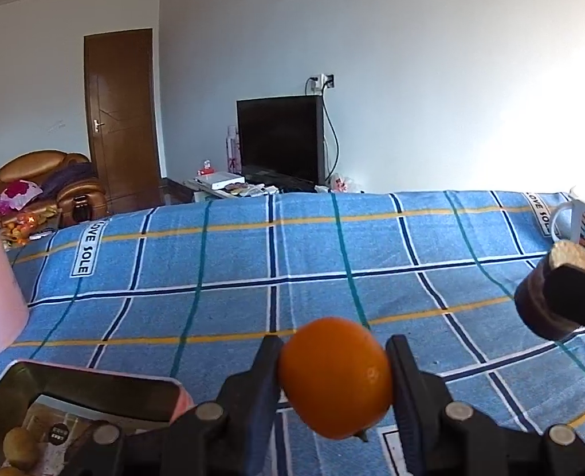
[INFO] range offset the point at 167,144 behind the point at 212,173 (feet): 5
[INFO] camera proximity the point at 349,62 vs the point at 98,137: point at 349,62
[INFO] the point at 436,172 camera distance (feet): 4
[INFO] real distance the point at 98,137 to the point at 497,248 (feet): 14
